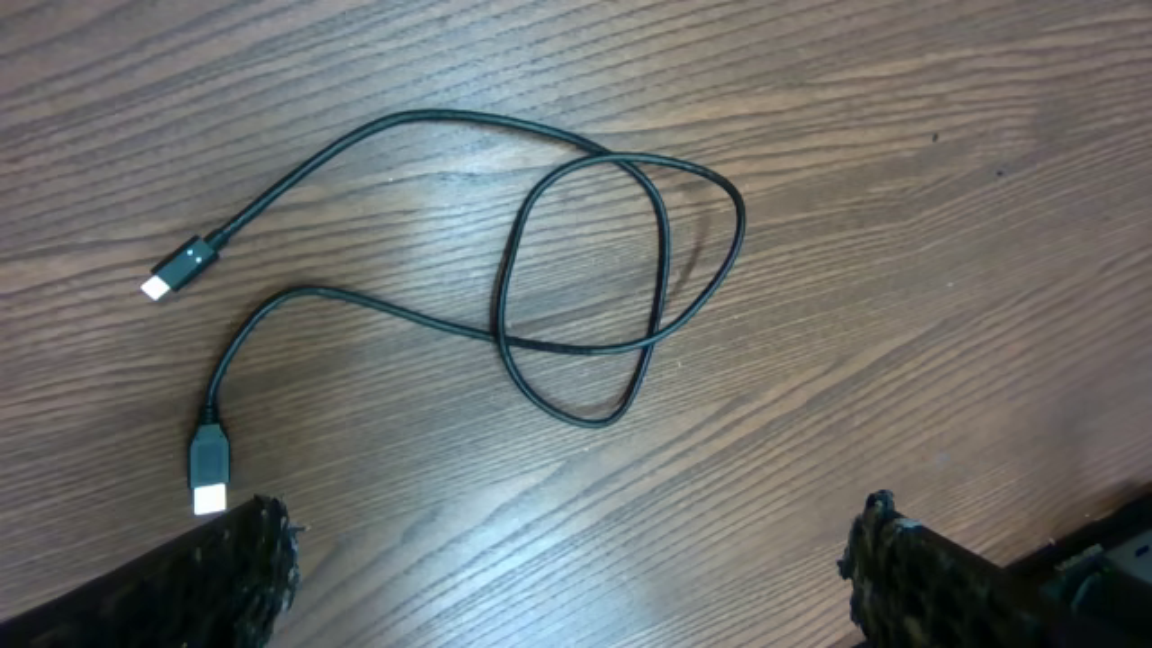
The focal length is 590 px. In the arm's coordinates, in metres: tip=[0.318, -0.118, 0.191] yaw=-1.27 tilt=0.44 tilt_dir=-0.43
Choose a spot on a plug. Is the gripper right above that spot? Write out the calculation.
Plug: at (173, 272)
Spot straight below the gripper: (452, 340)
Error right in the image ≈ -0.113 m
Error up in the image ≈ 0.034 m
Image right, in the arm's axes = (cos(yaw), sin(yaw)) = (cos(-1.27), sin(-1.27)) = (0.296, -0.955)
Image up, in the arm's axes = (-sin(yaw), cos(yaw)) = (0.955, 0.296)
Move = error right · image right + error up · image up = -0.113 · (0.296, -0.955) + 0.034 · (0.955, 0.296) = (-0.001, 0.118) m
New position = tip + move = (0.318, -0.118) + (-0.001, 0.118) = (0.317, 0.000) m
Distance to move = √((-0.001)² + 0.118²) = 0.118 m
Lined up (within 0.02 m)? 0.118 ≥ 0.02, so no
